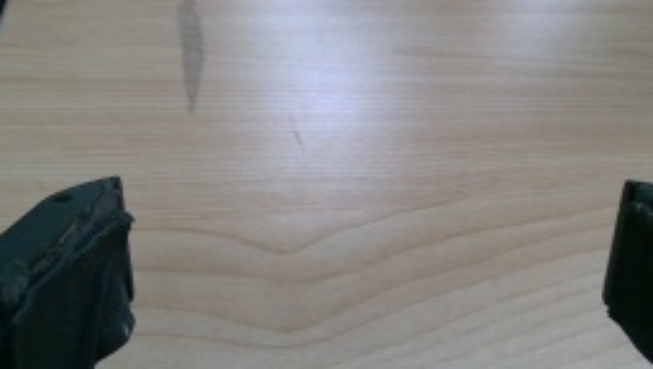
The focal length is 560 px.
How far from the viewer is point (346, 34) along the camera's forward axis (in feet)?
0.831

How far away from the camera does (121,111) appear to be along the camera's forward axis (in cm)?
19.2

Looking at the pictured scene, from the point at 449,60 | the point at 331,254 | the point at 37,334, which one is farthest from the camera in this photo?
the point at 449,60

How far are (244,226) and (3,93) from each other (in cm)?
10.3

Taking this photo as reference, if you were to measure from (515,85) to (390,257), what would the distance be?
0.120m

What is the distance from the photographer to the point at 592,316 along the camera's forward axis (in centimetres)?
15.4

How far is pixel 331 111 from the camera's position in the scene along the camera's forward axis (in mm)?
209

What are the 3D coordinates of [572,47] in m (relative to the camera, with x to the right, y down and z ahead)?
(0.120, -0.067, 0.276)

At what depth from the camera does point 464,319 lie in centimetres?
14.8

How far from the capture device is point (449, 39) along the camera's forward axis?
26.4 centimetres

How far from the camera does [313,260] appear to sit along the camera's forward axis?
156 mm

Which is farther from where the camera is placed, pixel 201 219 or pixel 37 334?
pixel 201 219

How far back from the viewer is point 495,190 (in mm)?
188

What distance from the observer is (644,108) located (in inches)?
9.53

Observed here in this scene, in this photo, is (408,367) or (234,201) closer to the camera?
(408,367)

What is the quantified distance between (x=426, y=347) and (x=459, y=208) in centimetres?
5.4

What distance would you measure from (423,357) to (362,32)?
0.542ft

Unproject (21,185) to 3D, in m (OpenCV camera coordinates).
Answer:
(-0.090, 0.000, 0.161)

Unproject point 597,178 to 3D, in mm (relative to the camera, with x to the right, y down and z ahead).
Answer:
(97, -2, 202)

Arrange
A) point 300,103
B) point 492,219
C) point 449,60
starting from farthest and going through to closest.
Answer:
1. point 449,60
2. point 300,103
3. point 492,219

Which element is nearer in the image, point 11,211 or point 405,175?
point 11,211

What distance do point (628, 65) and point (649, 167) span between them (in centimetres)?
8.3

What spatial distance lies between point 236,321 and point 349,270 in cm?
3.5
